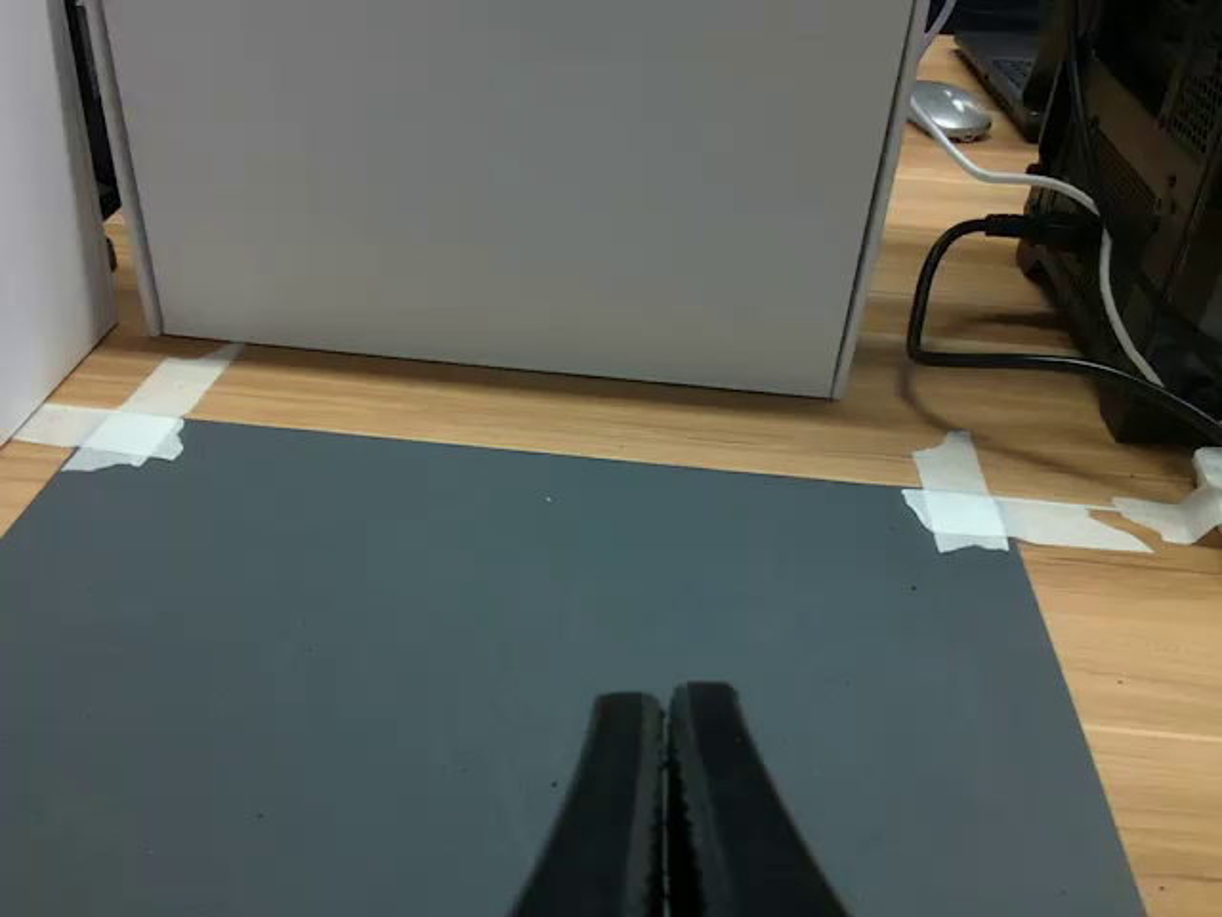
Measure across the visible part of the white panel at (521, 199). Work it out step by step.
Actual size ~ 35.3 cm
Edge pixels: (125, 199), (888, 199)
Size in pixels = 888 - 125 = 763 px
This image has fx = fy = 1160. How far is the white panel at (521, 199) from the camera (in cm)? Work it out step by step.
Distance from the camera = focal length * actual size / size in pixels = 1160 * 35.3 / 763 = 53.7 cm
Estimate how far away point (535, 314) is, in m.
0.566
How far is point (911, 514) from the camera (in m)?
0.505
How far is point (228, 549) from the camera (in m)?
0.454
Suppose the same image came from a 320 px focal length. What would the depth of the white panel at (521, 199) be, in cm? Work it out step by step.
Distance from the camera = focal length * actual size / size in pixels = 320 * 35.3 / 763 = 14.8 cm
